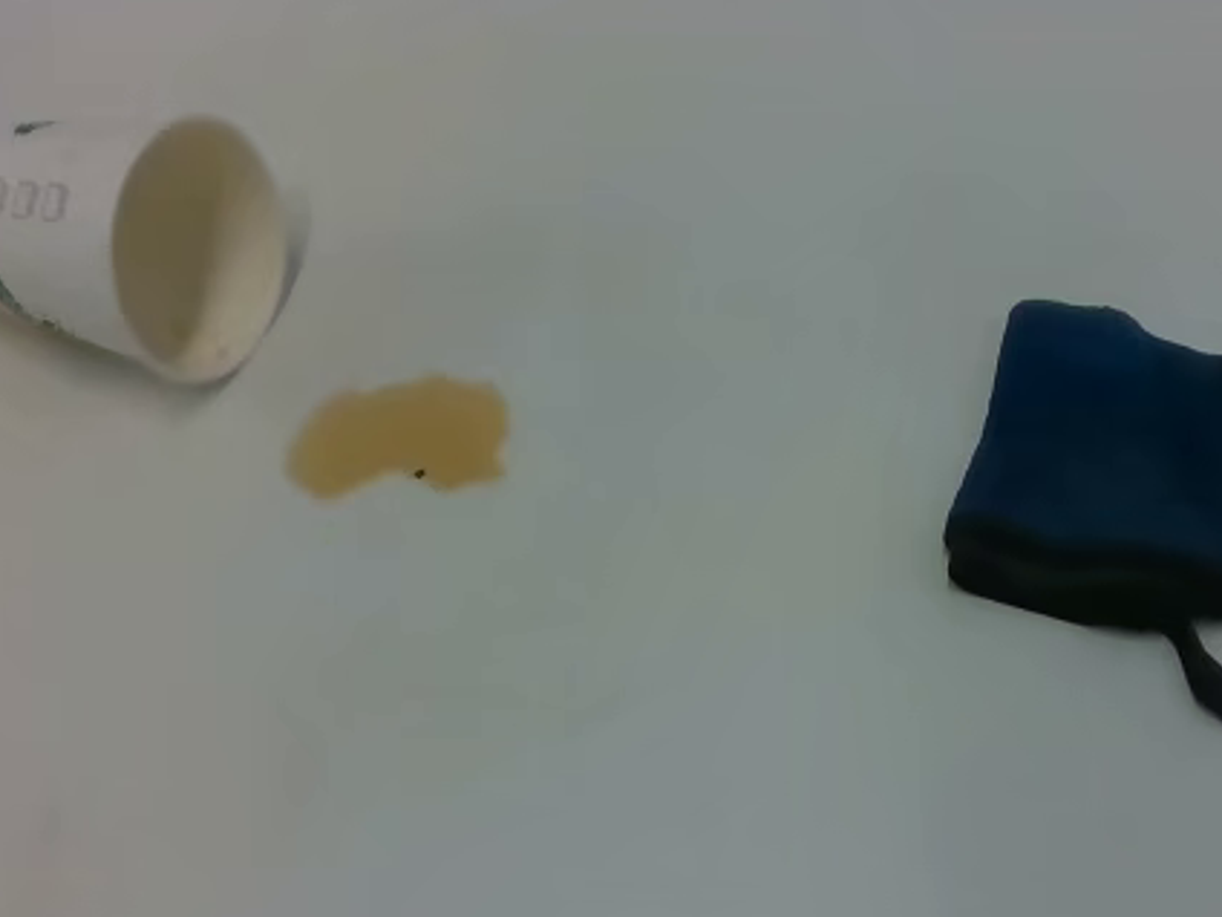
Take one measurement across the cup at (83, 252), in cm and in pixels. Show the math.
Actual size ≈ 6.9 cm
Opposite edges: (77, 125), (88, 341)
Size in the image = √((88 − 77)² + (341 − 125)²) = 216 px
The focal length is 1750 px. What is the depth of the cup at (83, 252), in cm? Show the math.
Distance from the camera = focal length × actual size / size in the image = 1750 × 6.9 / 216 = 55.9 cm
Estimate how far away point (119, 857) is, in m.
0.518
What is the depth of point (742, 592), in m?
0.556
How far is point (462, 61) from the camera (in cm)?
70.5
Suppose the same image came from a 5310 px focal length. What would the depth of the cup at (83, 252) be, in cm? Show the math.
Distance from the camera = focal length × actual size / size in the image = 5310 × 6.9 / 216 = 169.6 cm
